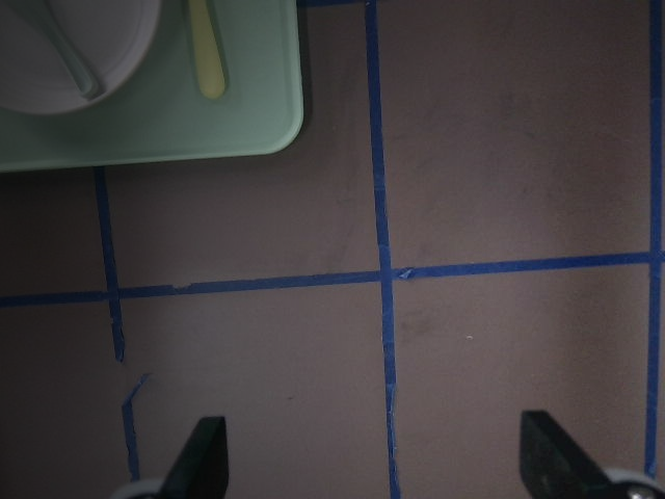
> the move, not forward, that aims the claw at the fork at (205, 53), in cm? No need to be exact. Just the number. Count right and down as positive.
(-12, -19)
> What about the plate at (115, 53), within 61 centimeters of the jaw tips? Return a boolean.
True
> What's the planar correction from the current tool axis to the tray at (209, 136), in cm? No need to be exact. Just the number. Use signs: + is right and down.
(-12, -13)
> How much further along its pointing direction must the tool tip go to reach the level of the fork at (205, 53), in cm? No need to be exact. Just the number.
25
